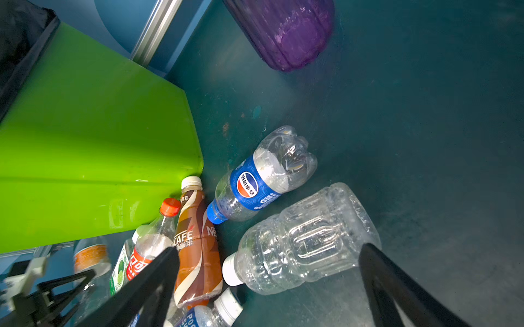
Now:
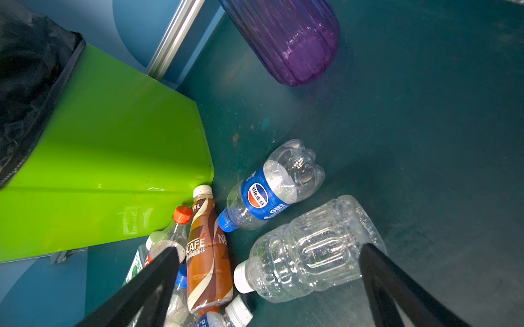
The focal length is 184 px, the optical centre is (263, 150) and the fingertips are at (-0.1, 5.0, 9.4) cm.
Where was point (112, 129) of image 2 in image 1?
[91, 115]
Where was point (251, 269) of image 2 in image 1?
[240, 261]
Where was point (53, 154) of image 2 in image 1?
[22, 141]
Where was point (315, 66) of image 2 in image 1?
[309, 50]
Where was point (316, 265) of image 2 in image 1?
[308, 255]
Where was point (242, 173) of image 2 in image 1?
[232, 163]
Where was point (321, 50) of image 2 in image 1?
[315, 33]
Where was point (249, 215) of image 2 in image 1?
[239, 205]
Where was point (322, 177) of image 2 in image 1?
[314, 165]
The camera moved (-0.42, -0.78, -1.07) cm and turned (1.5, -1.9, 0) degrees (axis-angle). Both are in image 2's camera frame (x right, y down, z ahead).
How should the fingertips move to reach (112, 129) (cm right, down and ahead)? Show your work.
Match in image 1: (91, 115)
Lens distortion: small
Corrected for the turn = (91, 115) rotated by (-1.5, 1.9, 0) degrees = (103, 121)
Shift in x = 103 - 112 = -9 px, too small to triangulate
Depth ≈ 24.0 cm
Right of the camera ≈ -19.7 cm
Down from the camera ≈ -2.5 cm
From the fingertips = (right, down, depth) - fingertips = (-19.7, -2.5, 24.0) - (-0.1, 5.0, 9.4) = (-19.6, -7.5, 14.6) cm
Between the fingers? no
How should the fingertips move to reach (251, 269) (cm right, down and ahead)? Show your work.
Match in image 1: (240, 261)
Lens distortion: small
Corrected for the turn = (240, 261) rotated by (-1.5, 1.9, 0) degrees = (246, 267)
Shift in x = 246 - 251 = -5 px, too small to triangulate
Depth ≈ 18.9 cm
Right of the camera ≈ -1.3 cm
Down from the camera ≈ 11.4 cm
From the fingertips = (right, down, depth) - fingertips = (-1.3, 11.4, 18.9) - (-0.1, 5.0, 9.4) = (-1.2, 6.4, 9.5) cm
Between the fingers? no
